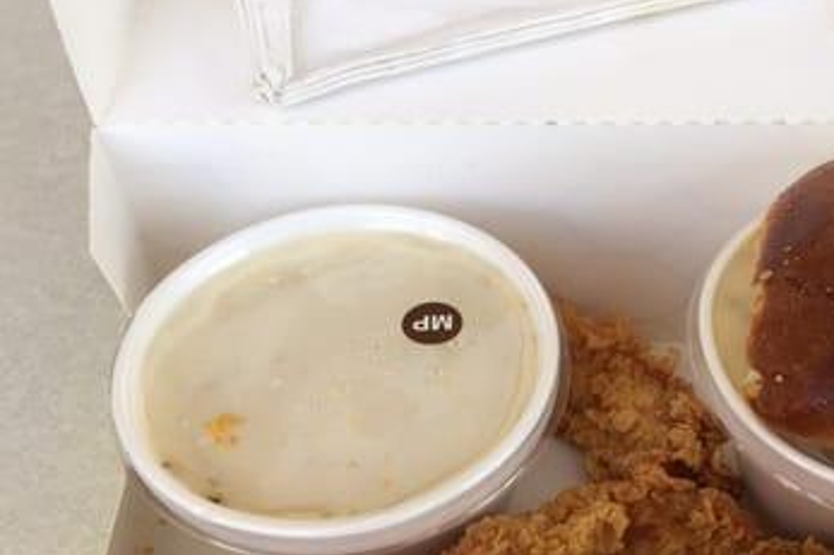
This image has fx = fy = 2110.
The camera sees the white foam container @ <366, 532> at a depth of 42.6 centimetres.
